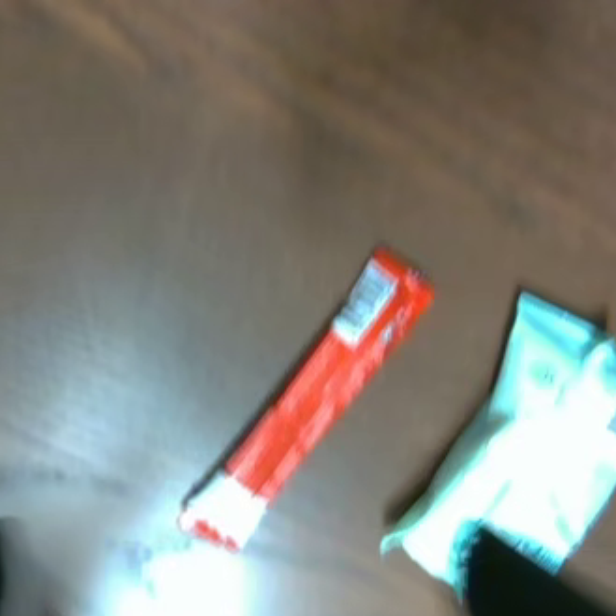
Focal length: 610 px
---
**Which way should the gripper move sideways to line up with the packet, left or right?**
right

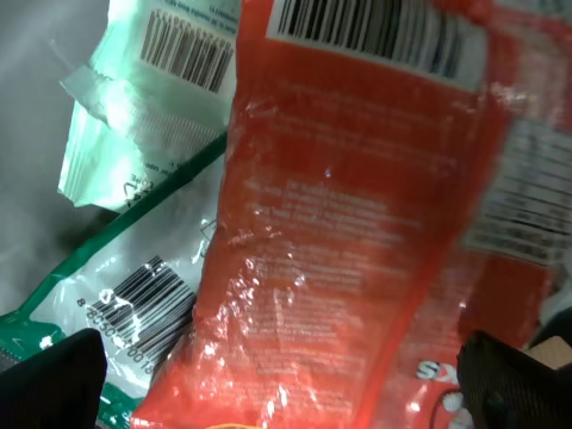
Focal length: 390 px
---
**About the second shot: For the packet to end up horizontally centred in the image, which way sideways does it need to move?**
right

